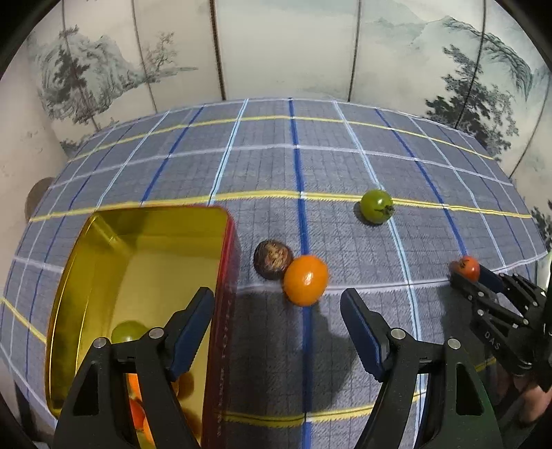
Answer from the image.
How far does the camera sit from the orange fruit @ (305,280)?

15.2 centimetres.

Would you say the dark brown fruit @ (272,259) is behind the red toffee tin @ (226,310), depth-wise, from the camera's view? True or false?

True.

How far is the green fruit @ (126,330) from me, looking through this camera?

12.1 centimetres.

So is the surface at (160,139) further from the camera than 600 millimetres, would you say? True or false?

False.

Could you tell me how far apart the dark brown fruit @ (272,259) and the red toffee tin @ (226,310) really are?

5.8 centimetres.

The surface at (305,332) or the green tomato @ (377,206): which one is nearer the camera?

The surface at (305,332).

